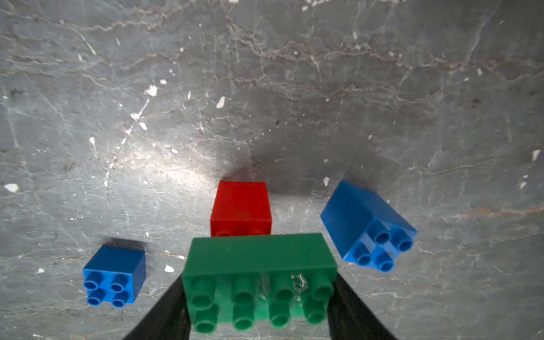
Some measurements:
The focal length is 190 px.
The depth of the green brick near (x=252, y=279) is 7.4 cm.
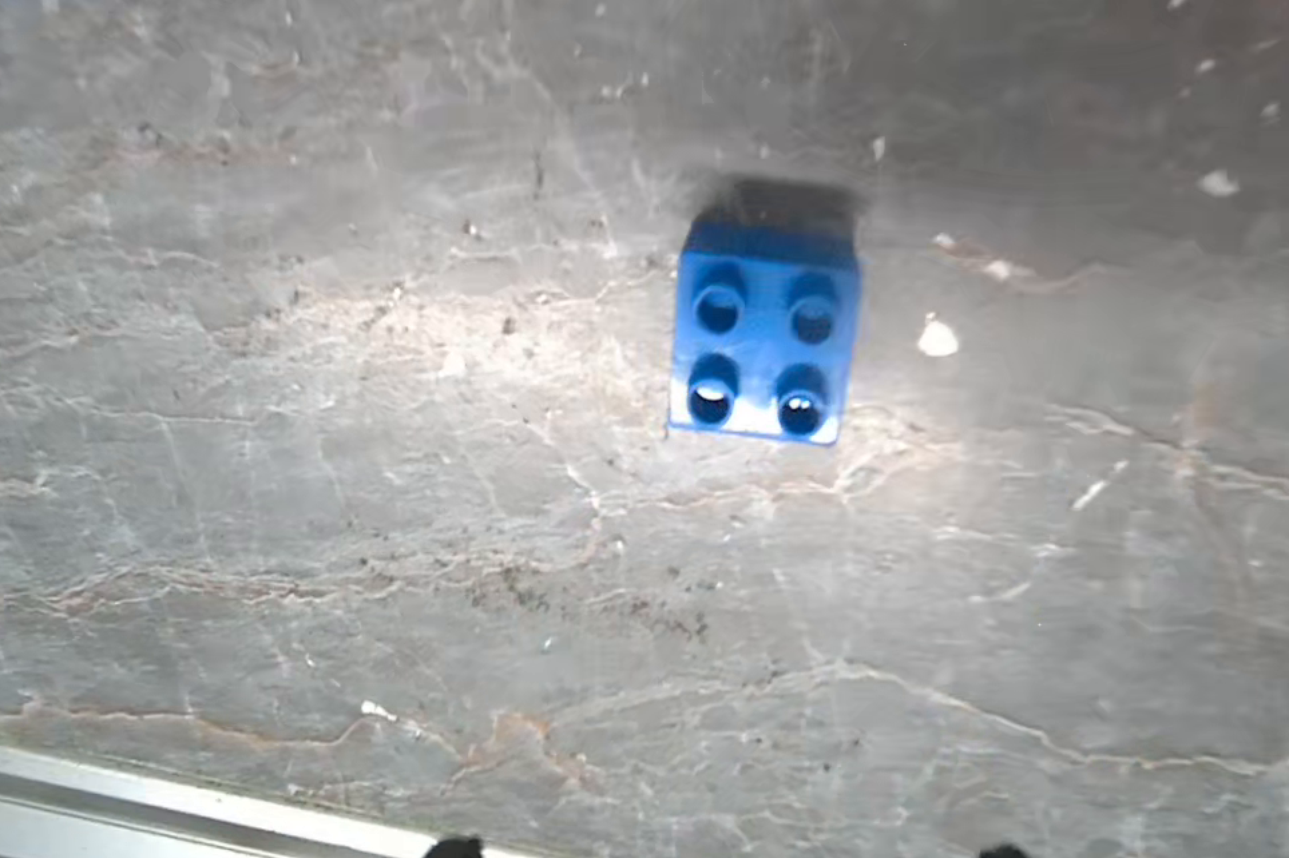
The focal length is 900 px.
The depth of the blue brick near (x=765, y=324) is 15.6 cm.
